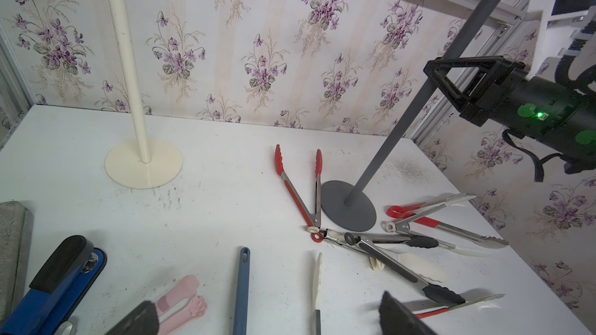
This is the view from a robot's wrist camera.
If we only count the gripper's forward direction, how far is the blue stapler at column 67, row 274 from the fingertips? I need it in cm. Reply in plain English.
Along the tool axis, the blue stapler at column 67, row 274 sits beyond the tool tip by 13.0 centimeters.
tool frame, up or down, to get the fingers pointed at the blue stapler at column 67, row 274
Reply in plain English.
For pointing at the blue stapler at column 67, row 274, the required vertical shift in the gripper's own frame is down.
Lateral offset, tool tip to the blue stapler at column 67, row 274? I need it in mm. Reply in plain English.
The lateral offset of the blue stapler at column 67, row 274 from the gripper fingertips is 237 millimeters left.
